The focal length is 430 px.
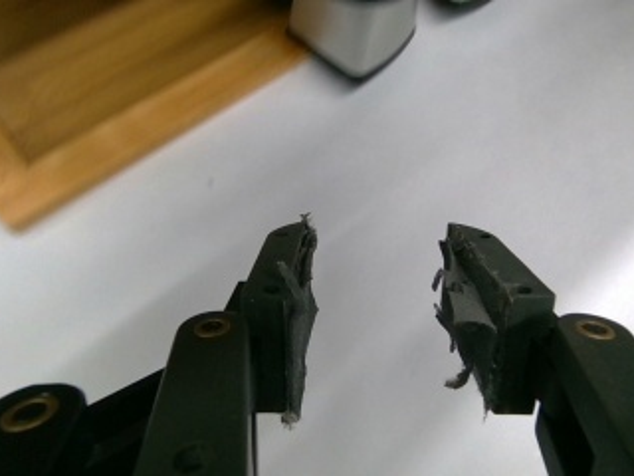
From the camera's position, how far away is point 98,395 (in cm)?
17.4

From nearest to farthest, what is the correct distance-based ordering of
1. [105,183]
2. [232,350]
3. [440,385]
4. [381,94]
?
1. [232,350]
2. [440,385]
3. [105,183]
4. [381,94]

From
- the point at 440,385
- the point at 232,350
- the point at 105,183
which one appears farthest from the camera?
the point at 105,183

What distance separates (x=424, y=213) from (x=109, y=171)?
146mm

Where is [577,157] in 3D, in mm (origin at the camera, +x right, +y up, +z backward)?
(138, 43, -219)

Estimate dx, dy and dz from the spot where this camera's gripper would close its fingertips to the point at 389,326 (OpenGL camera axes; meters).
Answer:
(0.015, -0.032, -0.076)

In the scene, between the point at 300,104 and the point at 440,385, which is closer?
the point at 440,385

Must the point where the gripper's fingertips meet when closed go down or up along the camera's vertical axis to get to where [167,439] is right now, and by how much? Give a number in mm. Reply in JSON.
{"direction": "down", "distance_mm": 18}

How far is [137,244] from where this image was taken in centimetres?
19.4

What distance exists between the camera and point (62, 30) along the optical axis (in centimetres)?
22.4

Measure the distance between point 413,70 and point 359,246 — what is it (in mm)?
106

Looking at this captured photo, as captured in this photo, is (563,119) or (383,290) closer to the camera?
(383,290)

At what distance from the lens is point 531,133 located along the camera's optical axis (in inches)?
8.75

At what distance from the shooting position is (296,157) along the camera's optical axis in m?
0.212

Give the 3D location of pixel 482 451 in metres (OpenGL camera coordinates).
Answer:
(0.069, -0.088, -0.173)

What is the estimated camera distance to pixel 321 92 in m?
0.225

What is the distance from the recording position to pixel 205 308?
18.7 centimetres

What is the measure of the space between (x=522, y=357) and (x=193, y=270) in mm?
149

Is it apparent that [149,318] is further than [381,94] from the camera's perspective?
No

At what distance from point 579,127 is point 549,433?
21.0cm

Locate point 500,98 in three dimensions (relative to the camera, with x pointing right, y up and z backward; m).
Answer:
(0.101, 0.077, -0.229)

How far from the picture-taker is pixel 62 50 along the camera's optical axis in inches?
8.66

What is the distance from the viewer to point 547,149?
0.220m

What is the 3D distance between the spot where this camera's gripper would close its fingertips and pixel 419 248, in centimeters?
9.4

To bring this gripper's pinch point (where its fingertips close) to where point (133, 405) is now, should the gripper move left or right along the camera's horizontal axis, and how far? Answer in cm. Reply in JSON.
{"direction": "left", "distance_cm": 4.5}

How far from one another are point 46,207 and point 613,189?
27.1 cm

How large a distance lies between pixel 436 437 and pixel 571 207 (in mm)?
131
